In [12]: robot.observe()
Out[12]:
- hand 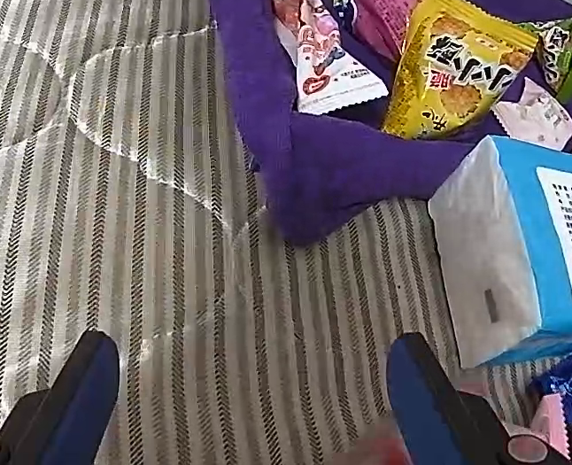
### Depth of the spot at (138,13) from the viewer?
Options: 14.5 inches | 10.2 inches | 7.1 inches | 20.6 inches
10.2 inches

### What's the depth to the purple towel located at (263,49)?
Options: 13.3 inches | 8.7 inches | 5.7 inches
8.7 inches

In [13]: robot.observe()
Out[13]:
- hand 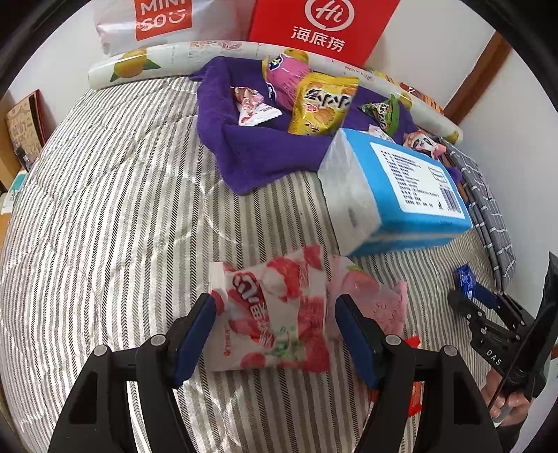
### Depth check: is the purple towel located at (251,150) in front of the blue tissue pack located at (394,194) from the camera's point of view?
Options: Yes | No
No

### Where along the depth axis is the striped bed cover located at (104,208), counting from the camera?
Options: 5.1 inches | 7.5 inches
5.1 inches

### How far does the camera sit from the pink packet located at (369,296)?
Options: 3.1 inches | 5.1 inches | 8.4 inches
5.1 inches

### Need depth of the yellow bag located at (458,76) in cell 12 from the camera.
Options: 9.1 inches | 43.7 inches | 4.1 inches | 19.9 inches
9.1 inches

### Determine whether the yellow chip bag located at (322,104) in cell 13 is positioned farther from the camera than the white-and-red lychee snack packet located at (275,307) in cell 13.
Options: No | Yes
Yes

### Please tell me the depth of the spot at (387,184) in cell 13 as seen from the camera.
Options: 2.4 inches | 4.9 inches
4.9 inches

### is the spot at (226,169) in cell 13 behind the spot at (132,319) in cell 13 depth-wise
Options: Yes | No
Yes

